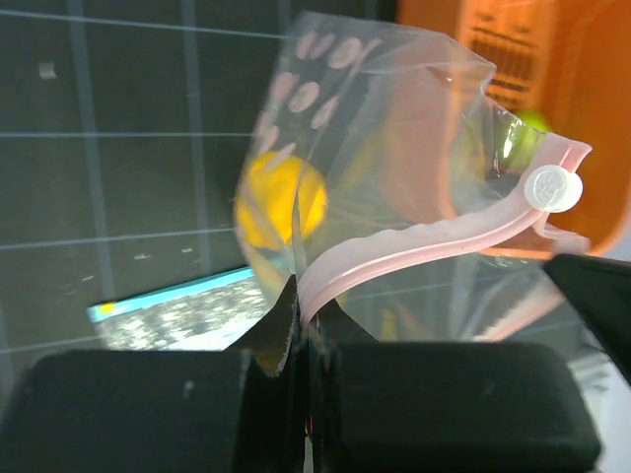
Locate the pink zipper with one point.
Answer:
(424, 241)

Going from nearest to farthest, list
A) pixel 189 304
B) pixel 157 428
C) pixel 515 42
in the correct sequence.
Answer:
1. pixel 157 428
2. pixel 189 304
3. pixel 515 42

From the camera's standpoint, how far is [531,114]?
0.526 metres

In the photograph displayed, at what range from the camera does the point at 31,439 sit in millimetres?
30

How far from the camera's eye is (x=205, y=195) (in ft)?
1.426

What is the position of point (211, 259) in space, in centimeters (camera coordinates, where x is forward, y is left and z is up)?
(45.0, 12.2, -2.5)

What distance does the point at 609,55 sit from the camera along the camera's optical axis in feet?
1.535

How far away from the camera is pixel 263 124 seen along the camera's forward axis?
1.437 feet

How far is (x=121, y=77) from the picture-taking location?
38.7cm

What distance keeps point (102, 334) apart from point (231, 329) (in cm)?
14.1

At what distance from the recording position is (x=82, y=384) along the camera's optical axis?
0.032 metres

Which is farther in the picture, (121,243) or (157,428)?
(121,243)

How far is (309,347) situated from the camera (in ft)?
0.290

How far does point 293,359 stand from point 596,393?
918mm

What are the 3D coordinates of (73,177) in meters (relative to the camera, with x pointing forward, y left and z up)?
(0.387, 0.245, 0.061)

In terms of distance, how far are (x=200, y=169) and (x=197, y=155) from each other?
0.053ft

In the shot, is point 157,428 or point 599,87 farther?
point 599,87

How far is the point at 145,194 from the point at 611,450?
3.130 feet
